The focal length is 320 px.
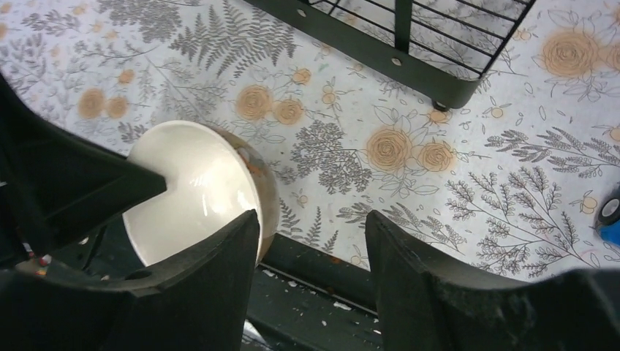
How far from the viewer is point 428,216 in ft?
0.890

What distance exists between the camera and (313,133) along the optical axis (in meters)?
0.309

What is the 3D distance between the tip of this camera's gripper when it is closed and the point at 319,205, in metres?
0.146

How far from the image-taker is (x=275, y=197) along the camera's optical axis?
19.9cm

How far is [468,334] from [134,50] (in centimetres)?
44.7

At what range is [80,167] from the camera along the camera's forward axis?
0.179m

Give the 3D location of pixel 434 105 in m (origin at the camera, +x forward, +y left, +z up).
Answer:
(0.284, -0.110, 0.066)

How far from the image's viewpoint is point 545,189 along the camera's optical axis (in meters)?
0.254

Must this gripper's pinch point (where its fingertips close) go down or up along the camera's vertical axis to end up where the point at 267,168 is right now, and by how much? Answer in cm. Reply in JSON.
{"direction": "up", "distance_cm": 2.5}

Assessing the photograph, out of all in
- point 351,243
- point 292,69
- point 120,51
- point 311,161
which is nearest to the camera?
point 351,243

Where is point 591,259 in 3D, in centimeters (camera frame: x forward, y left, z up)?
(23.9, -21.3, -6.1)

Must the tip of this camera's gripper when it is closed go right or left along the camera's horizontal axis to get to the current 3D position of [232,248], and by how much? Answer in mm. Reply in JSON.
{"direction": "left", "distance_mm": 26}

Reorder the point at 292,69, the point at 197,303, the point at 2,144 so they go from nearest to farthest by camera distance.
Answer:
the point at 197,303 < the point at 2,144 < the point at 292,69

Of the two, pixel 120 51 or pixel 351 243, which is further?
pixel 120 51

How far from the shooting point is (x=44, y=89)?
1.332 ft

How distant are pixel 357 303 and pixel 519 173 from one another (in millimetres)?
174

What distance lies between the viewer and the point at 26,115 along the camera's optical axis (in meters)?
0.145

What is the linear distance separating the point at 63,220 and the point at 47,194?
0.063 feet

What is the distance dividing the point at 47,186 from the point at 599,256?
0.371 metres

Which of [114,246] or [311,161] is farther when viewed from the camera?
[114,246]

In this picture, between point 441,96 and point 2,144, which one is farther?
point 441,96

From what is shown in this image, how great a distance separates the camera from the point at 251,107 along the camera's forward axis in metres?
0.330

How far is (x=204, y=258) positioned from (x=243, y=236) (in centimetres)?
3.1

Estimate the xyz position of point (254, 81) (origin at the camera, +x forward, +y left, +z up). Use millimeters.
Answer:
(334, 62, 103)

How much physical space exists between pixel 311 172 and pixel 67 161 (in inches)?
7.36

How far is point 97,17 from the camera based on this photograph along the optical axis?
0.406 metres

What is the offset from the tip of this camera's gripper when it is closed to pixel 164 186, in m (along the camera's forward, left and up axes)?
(0.083, 0.109, 0.013)
